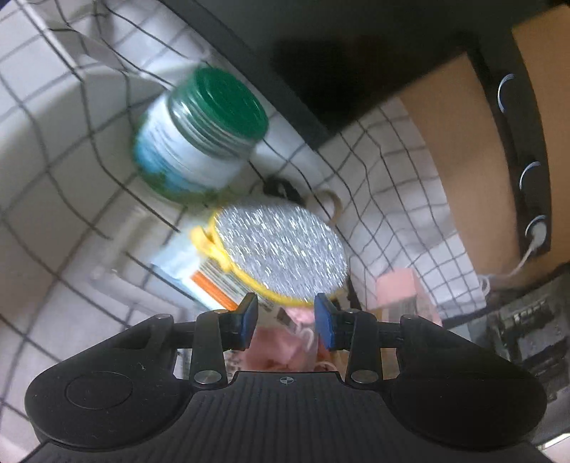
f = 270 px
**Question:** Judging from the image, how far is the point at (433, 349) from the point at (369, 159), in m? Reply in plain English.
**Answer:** 0.298 meters

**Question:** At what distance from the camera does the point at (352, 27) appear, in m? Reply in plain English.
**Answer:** That's 0.135 meters.

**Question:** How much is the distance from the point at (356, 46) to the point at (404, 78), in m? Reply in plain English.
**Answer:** Approximately 0.042 meters.

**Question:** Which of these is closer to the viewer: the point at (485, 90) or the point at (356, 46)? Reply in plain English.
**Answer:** The closer one is the point at (356, 46).

